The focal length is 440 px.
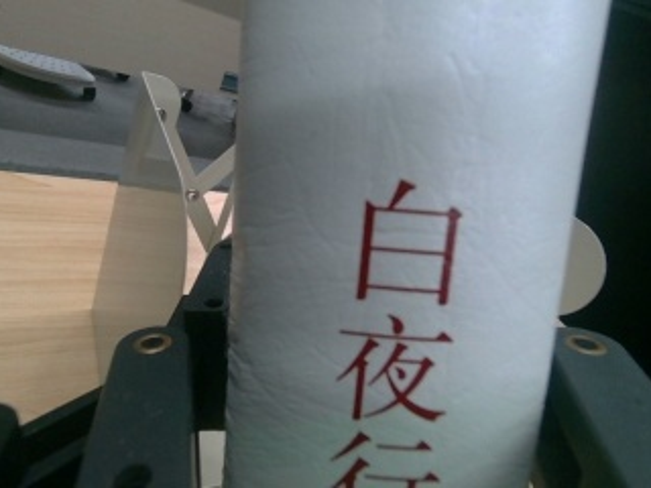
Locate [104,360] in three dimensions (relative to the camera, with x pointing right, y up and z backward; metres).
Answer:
(-0.133, -0.071, -0.257)

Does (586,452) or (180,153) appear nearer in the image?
(586,452)

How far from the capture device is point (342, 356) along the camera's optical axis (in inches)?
2.38

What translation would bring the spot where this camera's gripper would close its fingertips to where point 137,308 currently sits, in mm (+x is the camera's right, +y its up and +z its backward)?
(-95, -24, -99)

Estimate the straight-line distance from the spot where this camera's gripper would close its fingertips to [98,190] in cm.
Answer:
36.0

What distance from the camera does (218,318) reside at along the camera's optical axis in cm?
7.9

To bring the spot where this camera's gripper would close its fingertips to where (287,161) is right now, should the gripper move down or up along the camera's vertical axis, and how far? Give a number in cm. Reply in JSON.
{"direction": "up", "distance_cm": 1.8}

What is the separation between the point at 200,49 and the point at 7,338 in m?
1.298

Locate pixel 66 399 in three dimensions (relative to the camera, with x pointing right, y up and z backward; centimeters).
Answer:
(-14.9, -8.9, -24.1)

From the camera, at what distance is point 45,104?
1501mm

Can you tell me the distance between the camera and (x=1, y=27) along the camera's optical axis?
1074 millimetres

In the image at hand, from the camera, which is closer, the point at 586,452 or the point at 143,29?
the point at 586,452

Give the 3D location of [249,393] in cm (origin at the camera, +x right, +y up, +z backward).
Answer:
(-1.1, -2.2, -6.4)

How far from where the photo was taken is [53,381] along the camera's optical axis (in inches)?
9.66

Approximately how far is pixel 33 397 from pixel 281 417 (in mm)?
239

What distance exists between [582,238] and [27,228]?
419mm

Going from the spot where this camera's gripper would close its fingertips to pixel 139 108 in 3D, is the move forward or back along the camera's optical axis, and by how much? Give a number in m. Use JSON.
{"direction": "forward", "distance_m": 0.107}

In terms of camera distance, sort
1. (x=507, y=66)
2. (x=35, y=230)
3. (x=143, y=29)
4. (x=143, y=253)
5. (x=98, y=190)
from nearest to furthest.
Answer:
(x=507, y=66), (x=143, y=253), (x=35, y=230), (x=98, y=190), (x=143, y=29)

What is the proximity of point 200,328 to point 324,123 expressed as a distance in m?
0.045

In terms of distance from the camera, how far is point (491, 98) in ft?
0.174

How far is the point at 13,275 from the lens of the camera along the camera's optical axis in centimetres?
28.6

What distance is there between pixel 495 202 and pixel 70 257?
34.2 centimetres

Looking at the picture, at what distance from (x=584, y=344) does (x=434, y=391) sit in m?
0.033

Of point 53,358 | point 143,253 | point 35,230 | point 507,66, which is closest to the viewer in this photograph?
point 507,66

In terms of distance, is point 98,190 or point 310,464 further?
point 98,190

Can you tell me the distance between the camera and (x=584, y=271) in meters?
0.340

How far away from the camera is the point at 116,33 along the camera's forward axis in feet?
3.973
